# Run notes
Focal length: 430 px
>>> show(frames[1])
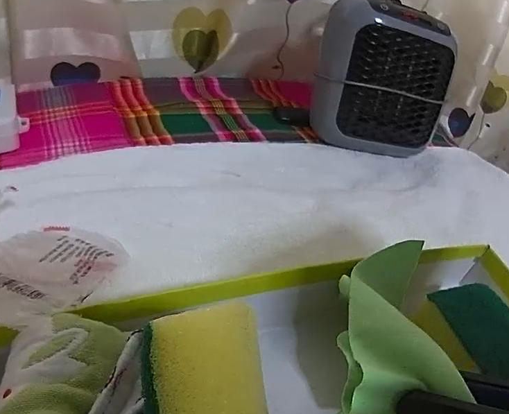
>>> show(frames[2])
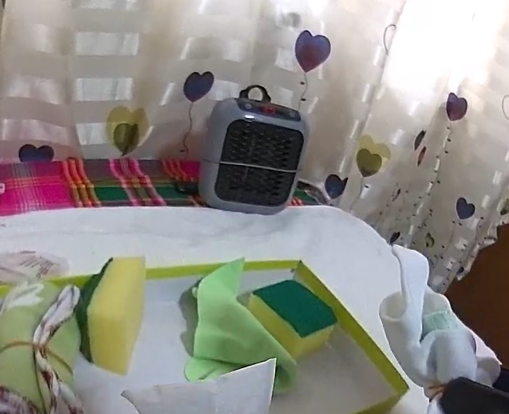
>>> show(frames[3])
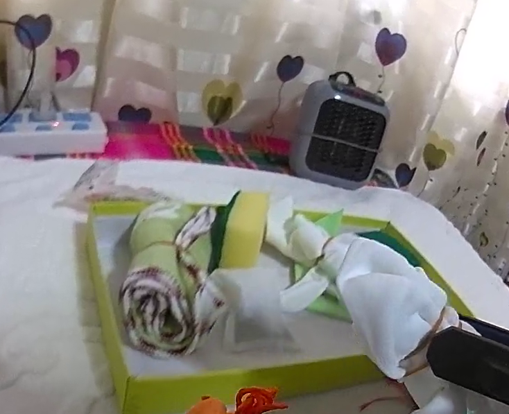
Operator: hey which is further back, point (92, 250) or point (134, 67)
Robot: point (134, 67)
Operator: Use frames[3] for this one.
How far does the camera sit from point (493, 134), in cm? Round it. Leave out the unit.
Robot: 88
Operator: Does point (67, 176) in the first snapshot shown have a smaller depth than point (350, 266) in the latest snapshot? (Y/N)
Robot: N
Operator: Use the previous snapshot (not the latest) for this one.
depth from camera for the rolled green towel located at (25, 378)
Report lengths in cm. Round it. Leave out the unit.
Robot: 17
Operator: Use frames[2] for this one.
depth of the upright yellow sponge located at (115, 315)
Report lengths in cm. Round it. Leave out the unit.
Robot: 23
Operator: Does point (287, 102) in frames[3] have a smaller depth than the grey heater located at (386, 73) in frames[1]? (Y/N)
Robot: N
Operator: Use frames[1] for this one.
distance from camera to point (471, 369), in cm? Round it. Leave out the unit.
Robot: 16
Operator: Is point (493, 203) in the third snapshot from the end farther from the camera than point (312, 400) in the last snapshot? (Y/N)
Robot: Y
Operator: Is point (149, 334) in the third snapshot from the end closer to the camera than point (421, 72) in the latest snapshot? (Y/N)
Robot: Y
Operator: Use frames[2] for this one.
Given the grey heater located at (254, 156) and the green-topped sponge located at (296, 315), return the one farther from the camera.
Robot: grey heater
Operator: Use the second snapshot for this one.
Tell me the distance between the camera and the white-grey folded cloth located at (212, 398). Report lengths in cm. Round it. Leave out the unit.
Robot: 10
